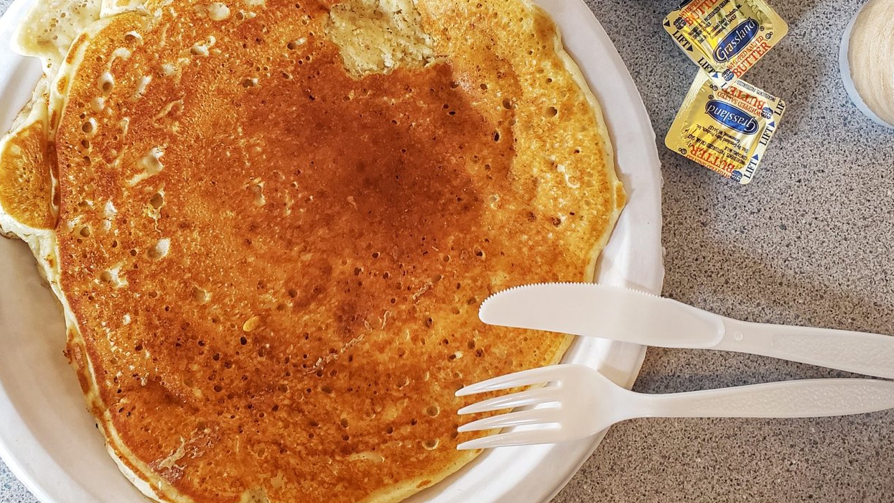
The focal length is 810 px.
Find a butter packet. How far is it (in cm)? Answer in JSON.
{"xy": [725, 32], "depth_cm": 29.8}
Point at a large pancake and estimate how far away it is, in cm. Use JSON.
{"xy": [294, 207], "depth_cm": 28.3}
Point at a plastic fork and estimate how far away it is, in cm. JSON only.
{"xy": [615, 402], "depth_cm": 28.0}
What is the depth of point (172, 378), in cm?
28.2
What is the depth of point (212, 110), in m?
0.28
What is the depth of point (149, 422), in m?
0.28
